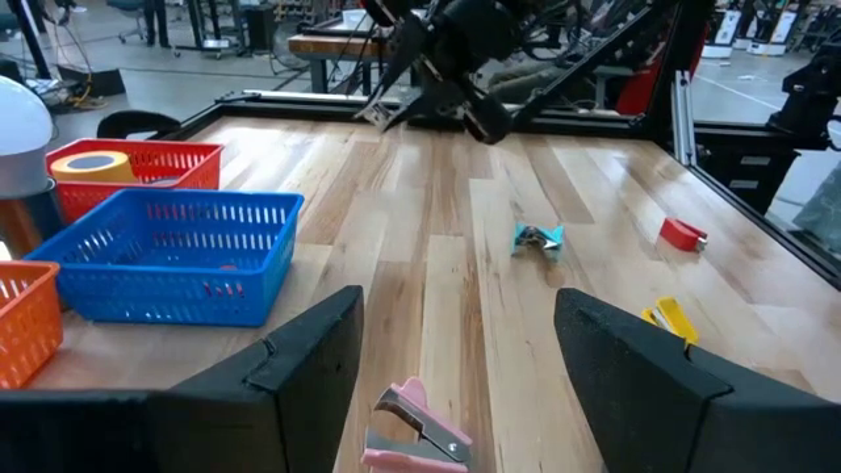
**Question:** If the robot collected items in top-down order as shown in the photo, which of the yellow tape roll near (97, 166) or the pink staple remover near (439, 453) would be collected earlier?
**Answer:** the yellow tape roll

**Question:** Suppose the pink staple remover near (439, 453) leans over sideways onto the yellow tape roll near (97, 166). Which side of the pink staple remover near (439, 453) should be propped, right or left, camera's view?
**Answer:** left

**Question:** Putting the yellow tape roll near (97, 166) and the pink staple remover near (439, 453) in a lunchbox without changing their sideways order in the image, on which side does the yellow tape roll near (97, 166) end up: right or left?
**Answer:** left

**Question:** With a depth crop keeping only points closer than some threshold, which of the pink staple remover near (439, 453) or the yellow tape roll near (97, 166) could be kept while the other is removed?
**Answer:** the pink staple remover

**Question:** If the gripper always grabs whichever remaining object is closest to the camera, would it grab the yellow tape roll near (97, 166) earlier than the pink staple remover near (439, 453)?
**Answer:** no

**Question:** Which vertical line of a 3x3 composition grid lies closer to the orange basket near (30, 313): left or right?
**Answer:** left

